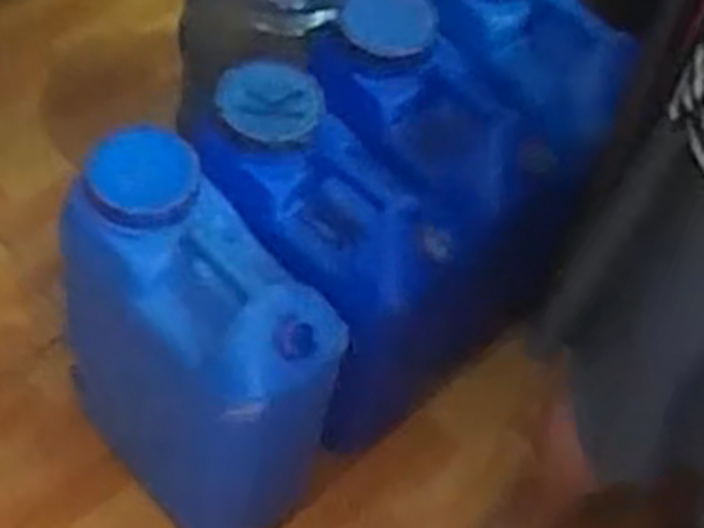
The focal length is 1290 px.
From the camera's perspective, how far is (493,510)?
1.51 m

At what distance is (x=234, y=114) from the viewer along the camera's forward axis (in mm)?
1373

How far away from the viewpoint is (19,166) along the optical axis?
175.1 centimetres

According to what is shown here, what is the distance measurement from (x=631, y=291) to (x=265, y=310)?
34.3 cm

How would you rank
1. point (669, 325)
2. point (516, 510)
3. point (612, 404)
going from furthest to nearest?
point (516, 510) > point (612, 404) > point (669, 325)

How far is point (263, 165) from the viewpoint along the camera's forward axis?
1401 millimetres

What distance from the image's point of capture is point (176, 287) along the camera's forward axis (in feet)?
4.27

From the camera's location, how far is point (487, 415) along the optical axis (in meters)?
1.64

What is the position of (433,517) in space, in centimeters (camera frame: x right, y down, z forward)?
(9.6, 30.1, 153.8)

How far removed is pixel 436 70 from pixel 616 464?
494 mm

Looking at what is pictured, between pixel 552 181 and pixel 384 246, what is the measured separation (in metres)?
0.25

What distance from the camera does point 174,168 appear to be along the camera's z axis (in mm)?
1326

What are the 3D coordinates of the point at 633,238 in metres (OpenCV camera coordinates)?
(0.251, -0.023, 1.176)

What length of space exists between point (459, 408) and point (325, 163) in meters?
0.42

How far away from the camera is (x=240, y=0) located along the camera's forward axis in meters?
1.56

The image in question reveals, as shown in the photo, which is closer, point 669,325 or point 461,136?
point 669,325

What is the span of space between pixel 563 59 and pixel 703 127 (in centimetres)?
53.9

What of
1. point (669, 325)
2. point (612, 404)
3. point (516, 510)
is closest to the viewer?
point (669, 325)

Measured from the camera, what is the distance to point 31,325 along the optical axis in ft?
5.46

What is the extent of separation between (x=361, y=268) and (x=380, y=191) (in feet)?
0.29

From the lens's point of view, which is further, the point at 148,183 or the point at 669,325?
the point at 148,183

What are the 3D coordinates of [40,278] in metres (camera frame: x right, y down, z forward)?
(-0.433, 0.020, 1.764)
